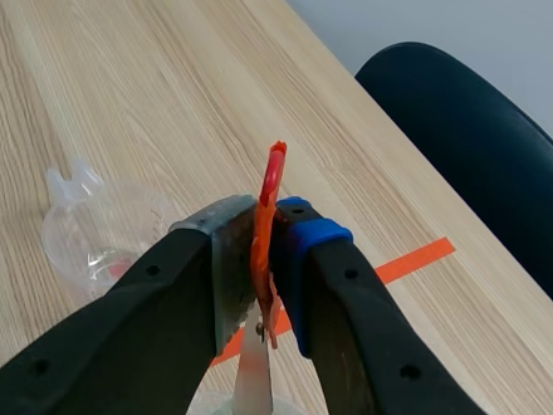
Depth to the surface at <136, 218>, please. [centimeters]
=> 43.5 centimeters.
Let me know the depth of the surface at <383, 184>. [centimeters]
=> 57.9 centimeters.
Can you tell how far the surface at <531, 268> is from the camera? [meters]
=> 0.557 meters.
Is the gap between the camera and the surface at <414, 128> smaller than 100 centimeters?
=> Yep.
